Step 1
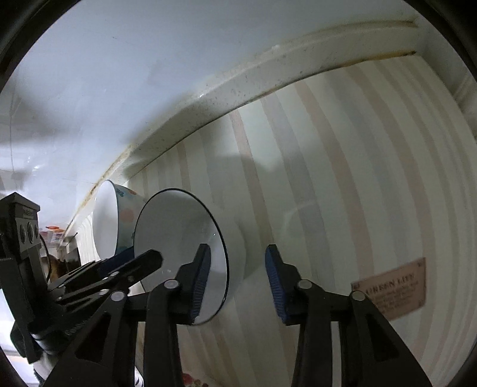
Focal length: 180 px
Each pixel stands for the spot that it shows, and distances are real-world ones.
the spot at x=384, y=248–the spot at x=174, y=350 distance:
15 centimeters
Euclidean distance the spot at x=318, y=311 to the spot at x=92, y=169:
33 centimeters
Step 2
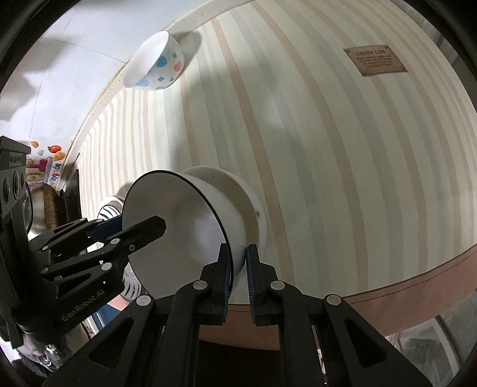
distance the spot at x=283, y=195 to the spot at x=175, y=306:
15 centimeters
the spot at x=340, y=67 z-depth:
14 centimeters
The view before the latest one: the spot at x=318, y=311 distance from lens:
6 centimeters
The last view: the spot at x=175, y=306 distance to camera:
6 centimeters
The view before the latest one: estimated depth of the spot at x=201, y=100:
16 centimeters
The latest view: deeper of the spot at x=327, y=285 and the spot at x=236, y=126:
The spot at x=236, y=126
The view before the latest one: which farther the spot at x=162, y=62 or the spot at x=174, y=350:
The spot at x=162, y=62
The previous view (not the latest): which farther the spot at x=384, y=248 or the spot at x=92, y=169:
The spot at x=92, y=169
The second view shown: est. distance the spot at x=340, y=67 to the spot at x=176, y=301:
25 centimeters
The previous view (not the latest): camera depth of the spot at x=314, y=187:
14 centimeters
